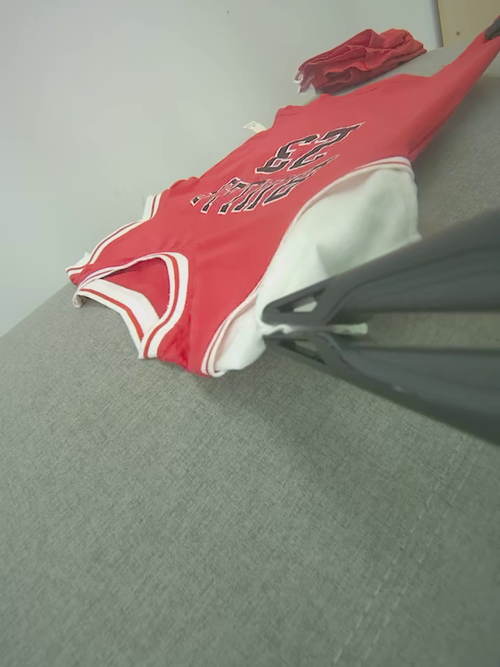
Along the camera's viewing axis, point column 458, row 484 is 12.2 cm out.
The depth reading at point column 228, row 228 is 27.4 cm.
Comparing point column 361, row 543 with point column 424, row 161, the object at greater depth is point column 424, row 161.
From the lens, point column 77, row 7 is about 52.6 cm away.
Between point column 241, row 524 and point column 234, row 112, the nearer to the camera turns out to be point column 241, row 524.
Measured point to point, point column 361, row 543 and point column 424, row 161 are 27.7 cm apart.
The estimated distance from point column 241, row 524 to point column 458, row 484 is 8.6 cm.
